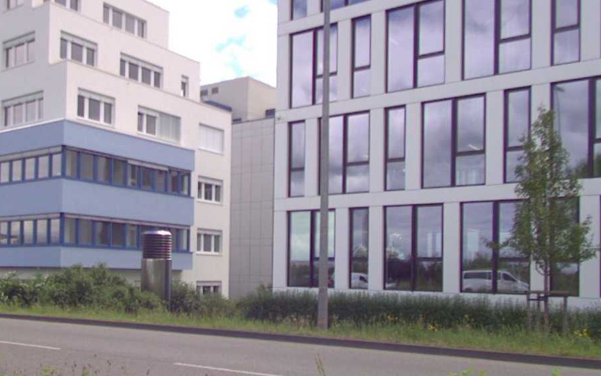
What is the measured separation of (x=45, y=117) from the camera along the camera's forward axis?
3764 centimetres

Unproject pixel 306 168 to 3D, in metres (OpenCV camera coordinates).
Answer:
(0.17, -0.73, 26.77)

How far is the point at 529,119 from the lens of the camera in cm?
2310

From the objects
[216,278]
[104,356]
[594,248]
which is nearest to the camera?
[104,356]

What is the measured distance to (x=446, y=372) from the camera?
940 cm

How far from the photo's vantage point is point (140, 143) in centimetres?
4074

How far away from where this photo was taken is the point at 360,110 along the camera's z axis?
25943mm

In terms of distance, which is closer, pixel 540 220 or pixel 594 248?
pixel 540 220

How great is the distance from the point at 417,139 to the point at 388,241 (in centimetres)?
365

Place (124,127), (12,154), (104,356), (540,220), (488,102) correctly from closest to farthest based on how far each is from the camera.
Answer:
(104,356)
(540,220)
(488,102)
(12,154)
(124,127)

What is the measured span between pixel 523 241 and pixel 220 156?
33.7 metres

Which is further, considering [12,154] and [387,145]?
[12,154]

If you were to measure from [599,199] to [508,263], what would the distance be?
316cm

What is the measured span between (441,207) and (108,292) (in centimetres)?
1310

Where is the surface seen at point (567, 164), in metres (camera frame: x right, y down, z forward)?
(6.56, -0.51, 18.36)

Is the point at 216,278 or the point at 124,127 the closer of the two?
the point at 124,127

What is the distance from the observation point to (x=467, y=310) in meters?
22.1

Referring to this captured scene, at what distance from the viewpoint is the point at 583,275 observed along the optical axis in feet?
71.0

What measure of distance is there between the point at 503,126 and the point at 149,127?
26466 mm

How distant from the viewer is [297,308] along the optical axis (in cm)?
2496

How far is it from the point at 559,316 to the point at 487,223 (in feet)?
28.3

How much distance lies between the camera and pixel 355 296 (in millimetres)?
24692

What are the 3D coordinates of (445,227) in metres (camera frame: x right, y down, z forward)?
(4.78, 1.33, 23.83)
